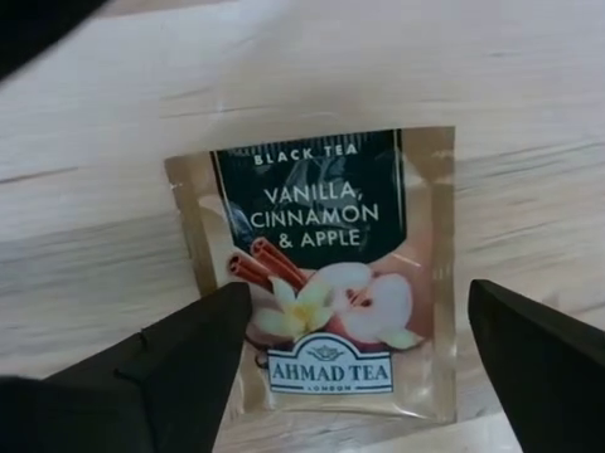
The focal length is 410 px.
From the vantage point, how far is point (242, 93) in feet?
0.288

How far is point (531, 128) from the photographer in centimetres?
9.6

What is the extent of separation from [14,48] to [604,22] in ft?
0.412

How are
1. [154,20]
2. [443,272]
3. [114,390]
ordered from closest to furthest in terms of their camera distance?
[114,390] < [154,20] < [443,272]

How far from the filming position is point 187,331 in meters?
0.077

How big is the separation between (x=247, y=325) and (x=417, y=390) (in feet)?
0.164

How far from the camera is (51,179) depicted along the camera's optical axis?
90 millimetres

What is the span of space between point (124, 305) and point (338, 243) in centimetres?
5.4

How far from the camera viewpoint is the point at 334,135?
89mm

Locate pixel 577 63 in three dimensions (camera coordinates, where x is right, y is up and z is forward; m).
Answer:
(0.064, 0.038, 0.092)

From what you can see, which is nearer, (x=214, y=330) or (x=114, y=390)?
(x=114, y=390)

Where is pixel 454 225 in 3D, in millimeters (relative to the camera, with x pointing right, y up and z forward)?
(38, 0, 100)

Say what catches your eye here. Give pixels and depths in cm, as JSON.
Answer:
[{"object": "pale tea sachet", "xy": [320, 283], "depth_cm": 9.8}]

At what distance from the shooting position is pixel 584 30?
9.0 cm

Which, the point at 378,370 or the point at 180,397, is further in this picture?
the point at 378,370

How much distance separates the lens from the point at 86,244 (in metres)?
0.095

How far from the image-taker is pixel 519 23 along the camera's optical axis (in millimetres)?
88

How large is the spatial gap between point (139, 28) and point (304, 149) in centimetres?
4.0
